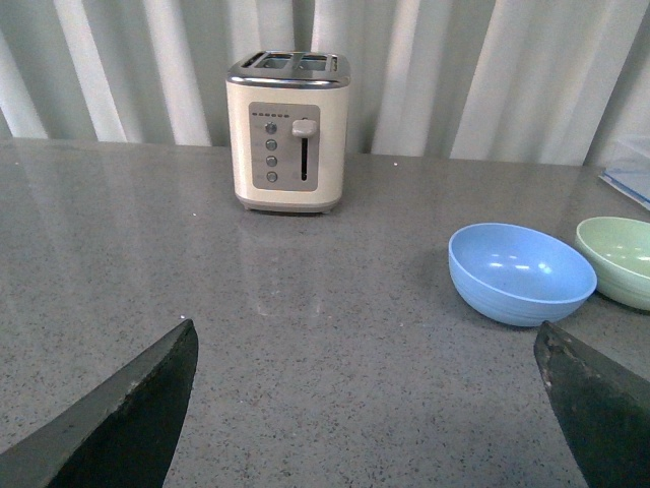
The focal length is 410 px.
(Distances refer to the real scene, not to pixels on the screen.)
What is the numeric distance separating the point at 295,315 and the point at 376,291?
9.1 cm

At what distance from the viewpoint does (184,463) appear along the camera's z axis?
26.4cm

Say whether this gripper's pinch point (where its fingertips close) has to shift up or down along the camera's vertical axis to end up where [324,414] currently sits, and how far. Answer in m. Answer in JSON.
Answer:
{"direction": "down", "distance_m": 0.099}

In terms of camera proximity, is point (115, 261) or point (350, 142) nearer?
point (115, 261)

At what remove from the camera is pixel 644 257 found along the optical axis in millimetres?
458

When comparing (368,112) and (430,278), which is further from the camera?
(368,112)

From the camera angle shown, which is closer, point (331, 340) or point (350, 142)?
point (331, 340)

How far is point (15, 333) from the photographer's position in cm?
35.3

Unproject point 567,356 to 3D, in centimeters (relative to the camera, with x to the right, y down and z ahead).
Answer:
(5.3, 2.3, 8.8)

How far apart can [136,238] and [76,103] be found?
1.502 feet

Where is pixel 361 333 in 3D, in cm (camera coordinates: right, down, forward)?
(3.3, 7.6, 36.8)

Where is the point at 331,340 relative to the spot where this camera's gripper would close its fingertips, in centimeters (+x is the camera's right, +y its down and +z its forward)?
(-0.3, 5.9, 25.9)

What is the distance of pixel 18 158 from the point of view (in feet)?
2.343

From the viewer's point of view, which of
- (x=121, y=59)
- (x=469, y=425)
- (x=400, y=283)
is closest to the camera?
(x=469, y=425)

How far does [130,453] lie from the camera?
72 mm

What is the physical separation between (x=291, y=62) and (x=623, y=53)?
1.810ft

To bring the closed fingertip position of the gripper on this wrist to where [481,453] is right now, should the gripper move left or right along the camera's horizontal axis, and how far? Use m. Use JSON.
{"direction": "right", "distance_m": 0.099}

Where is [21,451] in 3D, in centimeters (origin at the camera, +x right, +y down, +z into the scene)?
(-4.5, 3.0, 6.0)

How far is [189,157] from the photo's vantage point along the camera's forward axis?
0.741 m

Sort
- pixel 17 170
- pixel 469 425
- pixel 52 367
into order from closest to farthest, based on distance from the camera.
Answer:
pixel 469 425
pixel 52 367
pixel 17 170

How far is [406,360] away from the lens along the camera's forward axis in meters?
0.343

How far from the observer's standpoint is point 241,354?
1.123 ft

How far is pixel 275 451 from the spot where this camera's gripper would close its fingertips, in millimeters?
210

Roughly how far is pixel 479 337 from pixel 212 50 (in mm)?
647

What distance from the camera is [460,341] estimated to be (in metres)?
0.365

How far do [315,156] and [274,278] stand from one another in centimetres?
16.1

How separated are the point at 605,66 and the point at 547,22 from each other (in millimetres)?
129
